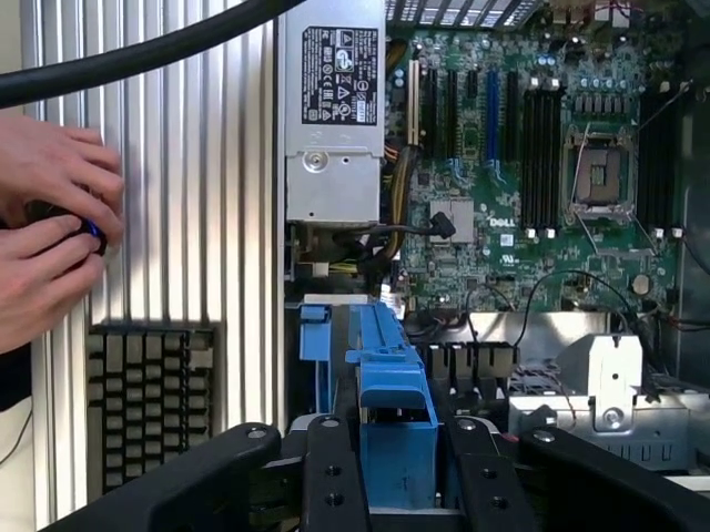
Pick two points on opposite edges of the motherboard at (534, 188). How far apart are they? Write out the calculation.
True size ≈ 25.8 cm
Endpoints: (534, 31), (534, 283)
Size in pixels = 283 − 31 = 252 px
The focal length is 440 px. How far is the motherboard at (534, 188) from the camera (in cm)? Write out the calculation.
Distance from the camera = focal length × true size ÷ size in pixels = 440 × 25.8 ÷ 252 = 45.0 cm
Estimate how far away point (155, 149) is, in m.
0.452
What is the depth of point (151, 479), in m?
0.085
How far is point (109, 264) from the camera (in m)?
0.455
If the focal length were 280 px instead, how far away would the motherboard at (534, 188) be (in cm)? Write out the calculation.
Distance from the camera = focal length × true size ÷ size in pixels = 280 × 25.8 ÷ 252 = 28.7 cm
